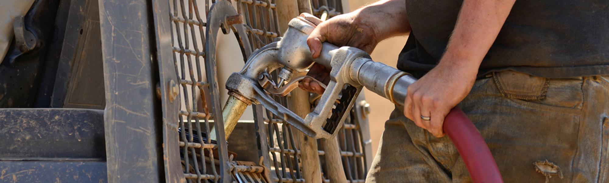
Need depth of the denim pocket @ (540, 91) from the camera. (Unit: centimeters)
Estimated at 131.9 cm.
